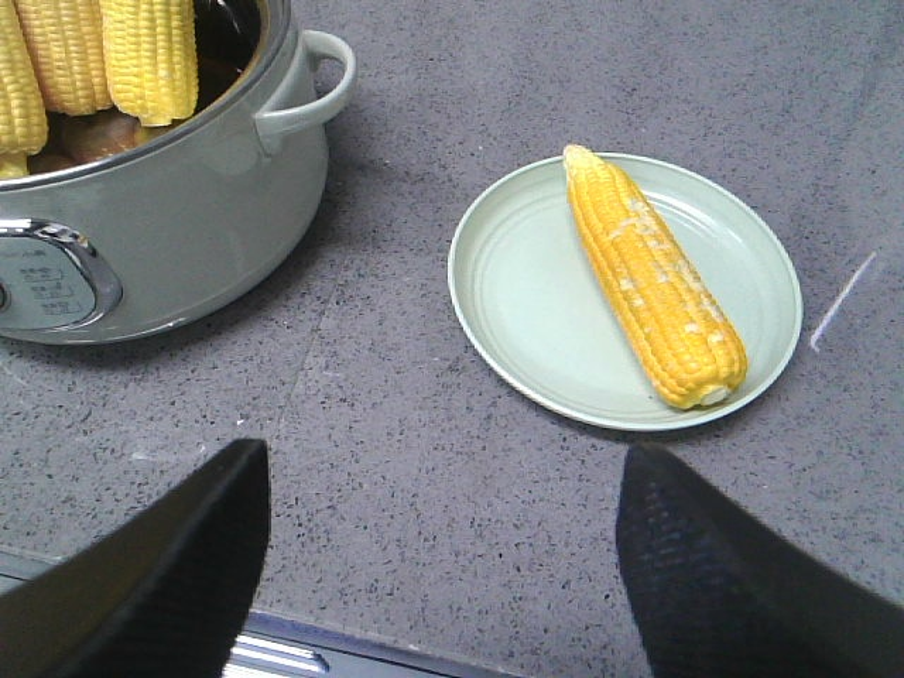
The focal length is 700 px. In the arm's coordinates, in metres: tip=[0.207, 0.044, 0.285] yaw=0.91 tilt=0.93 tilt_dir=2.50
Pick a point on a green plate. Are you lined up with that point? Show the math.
Green plate: pixel (516, 304)
Going straight down, the gripper lands at: (455, 659)
Offset right in the image ≈ 0.035 m
Offset up in the image ≈ 0.187 m
Image right, in the arm's axes = (cos(yaw), sin(yaw)) = (cos(0.91), sin(0.91)) = (0.614, 0.790)
Image up, in the arm's axes = (-sin(yaw), cos(yaw)) = (-0.790, 0.614)
Move = offset right · image right + offset up · image up = 0.035 · (0.614, 0.790) + 0.187 · (-0.790, 0.614) = (-0.126, 0.142) m
Target = tip + move = (0.207, 0.044) + (-0.126, 0.142) = (0.081, 0.186) m
Distance to move = √((-0.126)² + 0.142²) = 0.190 m
Lined up (within 0.02 m)? 0.190 ≥ 0.02, so no
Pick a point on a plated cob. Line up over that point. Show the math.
Plated cob: pixel (653, 278)
Going straight down, the gripper lands at: (455, 659)
Offset right in the image ≈ 0.102 m
Offset up in the image ≈ 0.174 m
Image right, in the arm's axes = (cos(yaw), sin(yaw)) = (cos(0.91), sin(0.91)) = (0.614, 0.790)
Image up, in the arm's axes = (-sin(yaw), cos(yaw)) = (-0.790, 0.614)
Move = offset right · image right + offset up · image up = 0.102 · (0.614, 0.790) + 0.174 · (-0.790, 0.614) = (-0.075, 0.187) m
Target = tip + move = (0.207, 0.044) + (-0.075, 0.187) = (0.132, 0.231) m
Distance to move = √((-0.075)² + 0.187²) = 0.201 m
Lined up before moving (within 0.02 m)? 0.201 ≥ 0.02, so no
